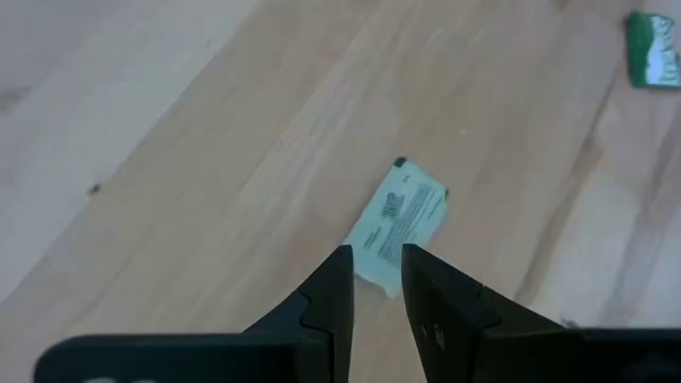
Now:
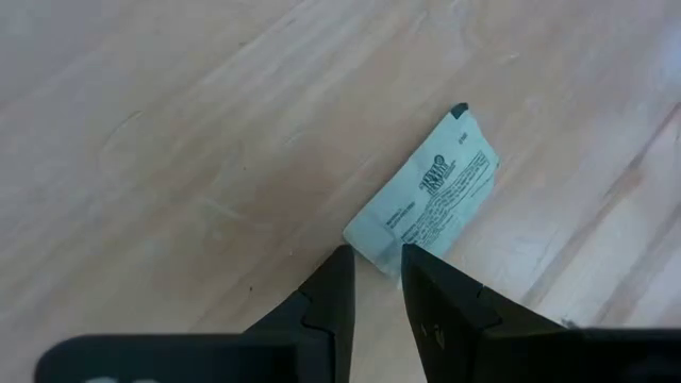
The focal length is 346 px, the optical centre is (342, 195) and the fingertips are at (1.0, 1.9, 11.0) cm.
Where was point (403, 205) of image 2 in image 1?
[373, 230]
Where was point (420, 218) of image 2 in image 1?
[389, 238]
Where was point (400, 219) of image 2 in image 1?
[374, 240]
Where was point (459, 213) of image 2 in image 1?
[421, 230]
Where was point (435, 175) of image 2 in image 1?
[392, 206]
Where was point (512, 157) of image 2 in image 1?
[459, 183]
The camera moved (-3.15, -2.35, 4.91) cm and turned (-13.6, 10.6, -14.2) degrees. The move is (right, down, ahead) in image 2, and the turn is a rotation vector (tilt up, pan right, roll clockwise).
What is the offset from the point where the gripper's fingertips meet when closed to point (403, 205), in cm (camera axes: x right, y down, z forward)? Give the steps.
Same point in image 1: (373, 230)
Lens distortion: small
Corrected for the turn = (373, 230) rotated by (13.6, -10.6, 14.2) degrees = (310, 147)
Disparity in x = 310 - 403 = -93 px
Pixels from centre = 310 - 342 = -32 px
Depth = (focal length · move right - pixels from centre · move ahead) / disparity = (346 · (-3.15) - (-32) · 4.91) / (-93) = (-1089.9 - (-157.12)) / (-93) = -932.78 / (-93) = 10.0 cm
Right of the camera = (x - centre x) · depth / focal length = (403 - 342) · 10.0 / 346 = 1.8 cm
Down from the camera = (y - centre y) · depth / focal length = (205 - 195) · 10.0 / 346 = 0.3 cm
Offset = (right, down, depth) - fingertips = (1.8, 0.3, 10.0) - (1.0, 1.9, 11.0) = (0.8, -1.6, -1.0) cm
Would closing now pinch that exact spot? no
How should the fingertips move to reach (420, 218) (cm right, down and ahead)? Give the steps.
Same point in image 1: (389, 238)
Lens distortion: small
Corrected for the turn = (389, 238) rotated by (13.6, -10.6, 14.2) degrees = (323, 158)
Disparity in x = 323 - 420 = -97 px
Pixels from centre = 323 - 342 = -19 px
Depth = (focal length · move right - pixels from centre · move ahead) / disparity = (346 · (-3.15) - (-19) · 4.91) / (-97) = (-1089.9 - (-93.29)) / (-97) = -996.61 / (-97) = 10.3 cm
Right of the camera = (x - centre x) · depth / focal length = (420 - 342) · 10.3 / 346 = 2.3 cm
Down from the camera = (y - centre y) · depth / focal length = (218 - 195) · 10.3 / 346 = 0.7 cm
Offset = (right, down, depth) - fingertips = (2.3, 0.7, 10.3) - (1.0, 1.9, 11.0) = (1.3, -1.2, -0.7) cm
Would closing now pinch that exact spot? maybe
